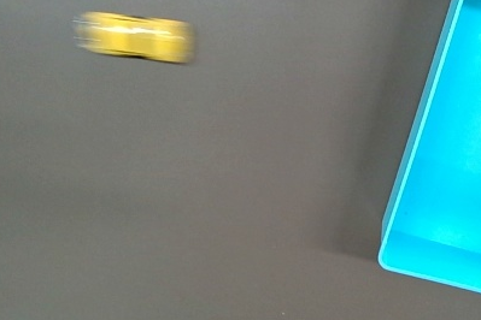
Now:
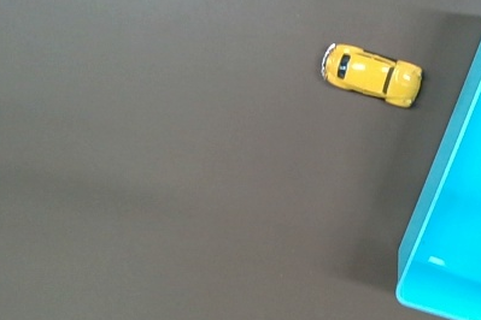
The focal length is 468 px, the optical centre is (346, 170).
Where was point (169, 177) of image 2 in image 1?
[157, 163]
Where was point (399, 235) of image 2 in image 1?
[382, 207]
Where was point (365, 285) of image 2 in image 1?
[352, 258]
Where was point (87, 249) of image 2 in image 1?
[81, 238]
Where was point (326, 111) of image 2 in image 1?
[304, 90]
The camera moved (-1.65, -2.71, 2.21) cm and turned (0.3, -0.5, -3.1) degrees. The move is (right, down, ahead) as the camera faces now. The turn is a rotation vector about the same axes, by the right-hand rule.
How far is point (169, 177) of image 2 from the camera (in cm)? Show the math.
Same point in image 1: (157, 163)
Lens distortion: small
Corrected for the turn = (157, 163) rotated by (-0.3, 0.5, 3.1) degrees = (162, 155)
Shift in y = 155 - 177 = -22 px
Pixels from centre = 155 - 170 = -15 px
Depth = (focal length * move down - pixels from centre * move ahead) / shift = (468 * (-2.71) - (-15) * 2.21) / (-22) = (-1268.28 - (-33.15)) / (-22) = -1235.13 / (-22) = 56.1 cm
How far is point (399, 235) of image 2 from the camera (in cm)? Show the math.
Same point in image 1: (382, 207)
Lens distortion: small
Corrected for the turn = (382, 207) rotated by (-0.3, 0.5, 3.1) degrees = (384, 211)
Shift in y = 211 - 235 = -24 px
Pixels from centre = 211 - 170 = 41 px
Depth = (focal length * move down - pixels from centre * move ahead) / shift = (468 * (-2.71) - 41 * 2.21) / (-24) = (-1268.28 - 90.61) / (-24) = -1358.89 / (-24) = 56.6 cm
